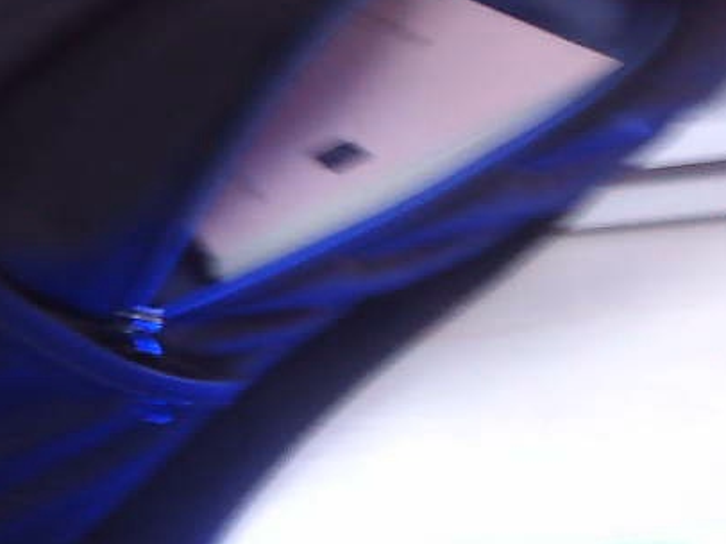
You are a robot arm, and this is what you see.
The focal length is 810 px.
The estimated depth of the spot at pixel (149,482) from the camera is 24.8 cm.
Comparing the spot at pixel (696,179) with the book at (424,106), the object at greater depth is the spot at pixel (696,179).
A straight line from the book at (424,106) to the spot at pixel (149,482) would be 15.9 cm long.
